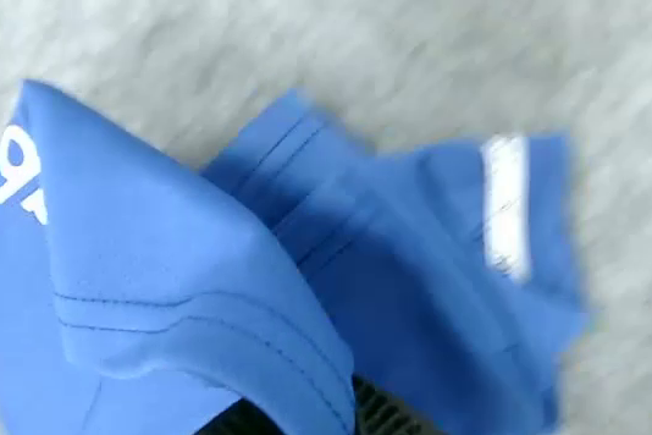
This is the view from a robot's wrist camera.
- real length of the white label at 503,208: 0.047 metres
